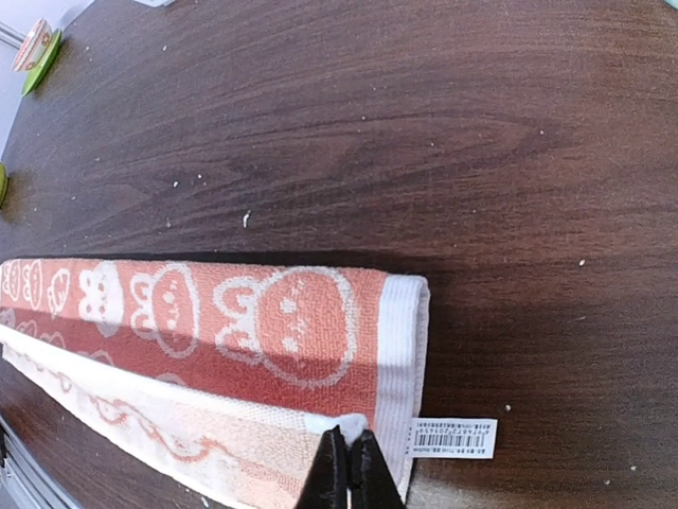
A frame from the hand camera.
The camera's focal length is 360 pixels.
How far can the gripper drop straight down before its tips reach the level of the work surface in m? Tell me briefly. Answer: The fingertips are 0.044 m off the work surface.
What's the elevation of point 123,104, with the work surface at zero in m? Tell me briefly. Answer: Relative to the work surface, the height of point 123,104 is 0.000 m.
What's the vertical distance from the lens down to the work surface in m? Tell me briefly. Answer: The camera is 0.138 m above the work surface.
